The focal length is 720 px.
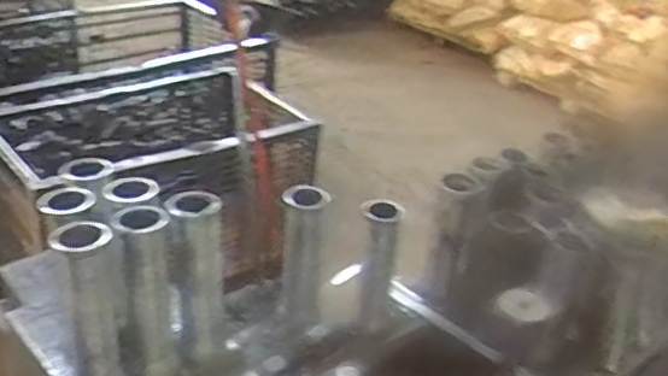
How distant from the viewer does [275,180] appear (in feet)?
7.308

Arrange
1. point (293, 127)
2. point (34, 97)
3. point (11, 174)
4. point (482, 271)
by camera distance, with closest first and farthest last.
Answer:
point (482, 271) → point (11, 174) → point (293, 127) → point (34, 97)

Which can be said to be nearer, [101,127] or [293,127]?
[293,127]

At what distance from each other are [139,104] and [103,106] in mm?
117

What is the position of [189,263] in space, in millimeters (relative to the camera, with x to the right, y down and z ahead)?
(-150, 78, 744)

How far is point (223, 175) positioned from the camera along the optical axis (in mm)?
1931

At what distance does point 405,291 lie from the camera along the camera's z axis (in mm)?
1041

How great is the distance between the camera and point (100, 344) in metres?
0.710

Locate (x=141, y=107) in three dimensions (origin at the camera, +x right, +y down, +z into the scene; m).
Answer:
(-0.638, -0.266, 2.374)

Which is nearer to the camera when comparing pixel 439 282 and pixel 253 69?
pixel 439 282

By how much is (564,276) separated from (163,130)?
1.755 m

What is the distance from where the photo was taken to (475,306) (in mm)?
1061

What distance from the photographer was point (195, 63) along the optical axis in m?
2.484

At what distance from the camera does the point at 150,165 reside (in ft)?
6.086

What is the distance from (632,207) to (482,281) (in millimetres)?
225

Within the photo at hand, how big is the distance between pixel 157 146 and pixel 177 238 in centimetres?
180.8

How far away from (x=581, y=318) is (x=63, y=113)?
1.882 meters

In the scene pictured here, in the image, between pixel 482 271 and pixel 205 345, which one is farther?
pixel 482 271

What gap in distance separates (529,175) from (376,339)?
0.320 metres

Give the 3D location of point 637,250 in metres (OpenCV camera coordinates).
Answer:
(0.394, 0.081, 0.930)

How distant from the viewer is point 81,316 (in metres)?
0.693

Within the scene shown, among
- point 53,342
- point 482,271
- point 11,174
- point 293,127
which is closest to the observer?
point 53,342

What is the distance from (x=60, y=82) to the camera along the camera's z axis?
247.0 cm
